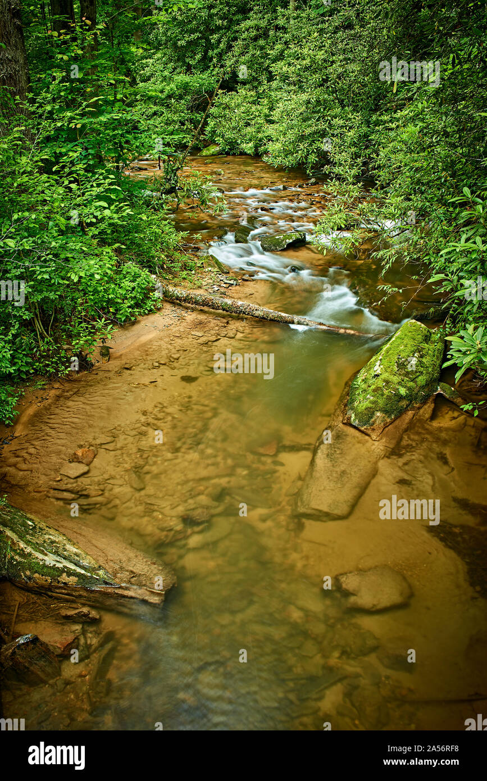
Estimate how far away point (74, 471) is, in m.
4.93
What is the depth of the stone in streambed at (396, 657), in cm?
348.6
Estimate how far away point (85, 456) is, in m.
5.11
